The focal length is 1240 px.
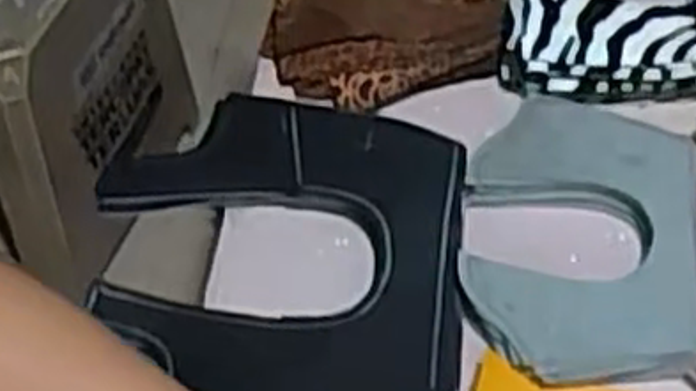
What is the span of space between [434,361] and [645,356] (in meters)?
0.098

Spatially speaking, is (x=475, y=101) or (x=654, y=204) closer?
(x=654, y=204)

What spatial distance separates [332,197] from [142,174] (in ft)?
0.327

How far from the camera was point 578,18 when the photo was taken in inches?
26.22

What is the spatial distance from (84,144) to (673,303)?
0.787 meters

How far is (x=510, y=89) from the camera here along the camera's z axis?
27.59 inches

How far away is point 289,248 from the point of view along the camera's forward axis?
655mm

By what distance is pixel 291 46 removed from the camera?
693 mm

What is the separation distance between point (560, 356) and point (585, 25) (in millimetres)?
187

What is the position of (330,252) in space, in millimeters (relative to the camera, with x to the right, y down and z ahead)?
(-9, 30, 654)

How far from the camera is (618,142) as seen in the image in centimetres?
65.6

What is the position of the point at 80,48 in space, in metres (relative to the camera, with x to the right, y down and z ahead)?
(-0.264, -0.145, 1.214)

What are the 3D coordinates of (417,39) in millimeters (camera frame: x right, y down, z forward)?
(38, -85, 679)

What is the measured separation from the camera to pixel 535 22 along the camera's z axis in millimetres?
670

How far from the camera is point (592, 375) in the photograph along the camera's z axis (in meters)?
0.586

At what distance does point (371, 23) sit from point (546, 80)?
0.101m

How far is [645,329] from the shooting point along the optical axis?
588 mm

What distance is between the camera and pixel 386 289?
0.601m

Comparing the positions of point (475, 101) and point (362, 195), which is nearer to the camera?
point (362, 195)

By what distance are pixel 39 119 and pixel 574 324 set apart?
2.313 feet
